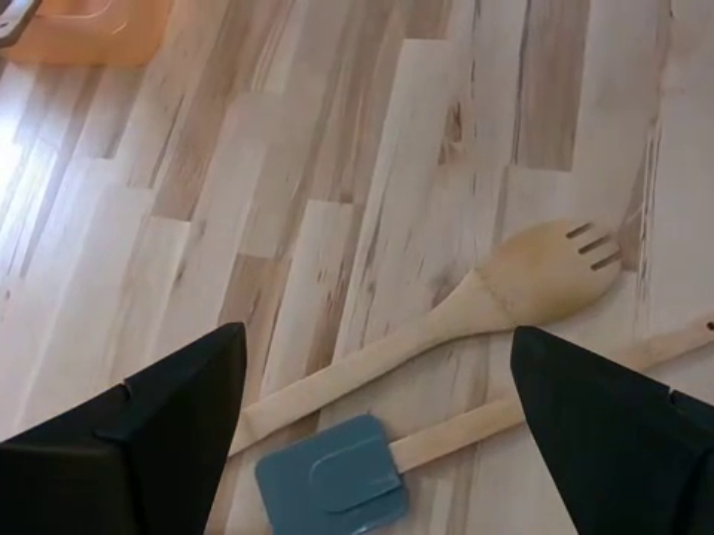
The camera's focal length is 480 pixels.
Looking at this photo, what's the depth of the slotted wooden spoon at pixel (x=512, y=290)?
about 0.30 m
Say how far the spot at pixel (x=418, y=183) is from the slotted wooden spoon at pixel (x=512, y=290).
about 0.10 m
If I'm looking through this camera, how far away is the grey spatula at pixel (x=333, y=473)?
about 0.29 m
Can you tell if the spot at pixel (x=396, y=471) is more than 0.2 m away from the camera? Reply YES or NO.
YES
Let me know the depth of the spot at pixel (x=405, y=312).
about 0.32 m
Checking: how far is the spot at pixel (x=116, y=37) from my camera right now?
about 0.39 m
